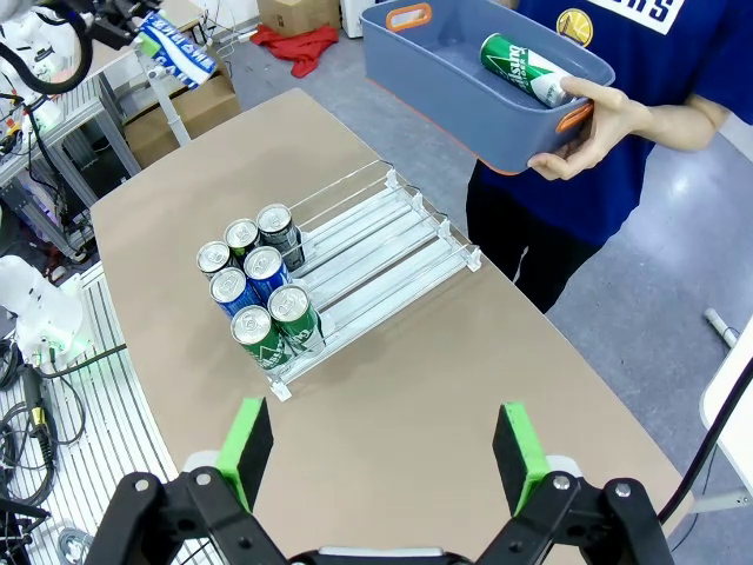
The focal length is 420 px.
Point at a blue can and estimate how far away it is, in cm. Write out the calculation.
Position in the image: (265, 267)
Edges: (250, 282), (285, 265)
Apparent size = √((285 − 250)² + (282 − 265)²) = 39 px
Real size ≈ 5.1 cm
Distance from the camera = focal length × real size ÷ apparent size = 420 × 5.1 ÷ 39 = 54.9 cm
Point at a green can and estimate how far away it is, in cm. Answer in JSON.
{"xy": [515, 64], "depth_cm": 45.5}
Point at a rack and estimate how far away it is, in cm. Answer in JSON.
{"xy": [380, 247], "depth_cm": 70.2}
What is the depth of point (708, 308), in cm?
152.6
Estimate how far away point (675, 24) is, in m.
0.346
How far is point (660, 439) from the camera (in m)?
1.316
